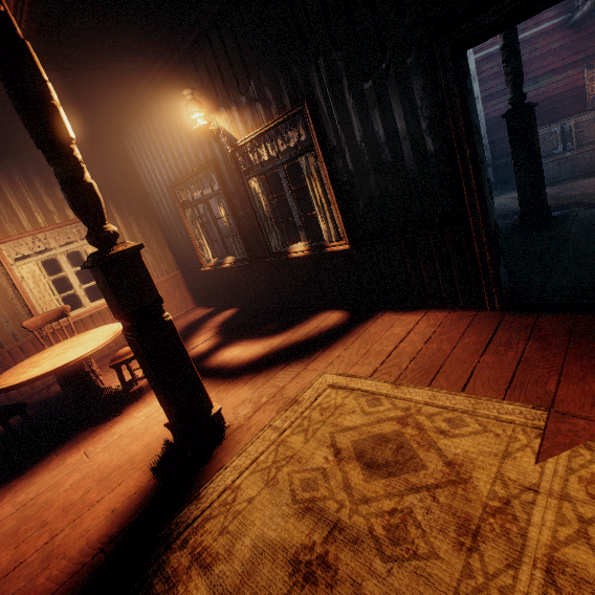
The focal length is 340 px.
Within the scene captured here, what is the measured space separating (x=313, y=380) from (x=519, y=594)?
194 centimetres

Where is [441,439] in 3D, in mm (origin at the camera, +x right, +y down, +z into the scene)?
(841, 824, 1994)

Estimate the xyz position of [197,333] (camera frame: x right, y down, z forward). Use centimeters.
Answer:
(-166, 59, 560)

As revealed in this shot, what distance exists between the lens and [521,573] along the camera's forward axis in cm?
131

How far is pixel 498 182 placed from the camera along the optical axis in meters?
13.9

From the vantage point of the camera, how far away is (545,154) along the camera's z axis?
1084cm

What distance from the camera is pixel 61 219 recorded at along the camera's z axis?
230 inches

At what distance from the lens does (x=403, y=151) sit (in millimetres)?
3093

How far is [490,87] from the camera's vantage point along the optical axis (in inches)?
497

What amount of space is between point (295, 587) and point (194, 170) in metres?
5.25

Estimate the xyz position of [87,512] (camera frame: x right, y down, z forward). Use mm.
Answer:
(-1520, 1550, 2487)

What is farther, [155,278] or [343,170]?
[155,278]

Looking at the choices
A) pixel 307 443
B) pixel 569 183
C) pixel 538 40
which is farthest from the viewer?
pixel 538 40

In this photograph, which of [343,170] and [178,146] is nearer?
[343,170]

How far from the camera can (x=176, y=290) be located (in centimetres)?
724

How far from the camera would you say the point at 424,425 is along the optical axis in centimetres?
213

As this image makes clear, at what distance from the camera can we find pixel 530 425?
1.88 m

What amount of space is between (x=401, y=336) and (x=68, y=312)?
4638 mm

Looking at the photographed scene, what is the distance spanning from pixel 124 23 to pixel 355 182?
3145 mm

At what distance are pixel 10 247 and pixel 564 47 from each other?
56.5ft

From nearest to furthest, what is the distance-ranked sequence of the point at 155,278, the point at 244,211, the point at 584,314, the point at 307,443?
1. the point at 307,443
2. the point at 584,314
3. the point at 244,211
4. the point at 155,278

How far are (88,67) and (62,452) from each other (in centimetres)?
461
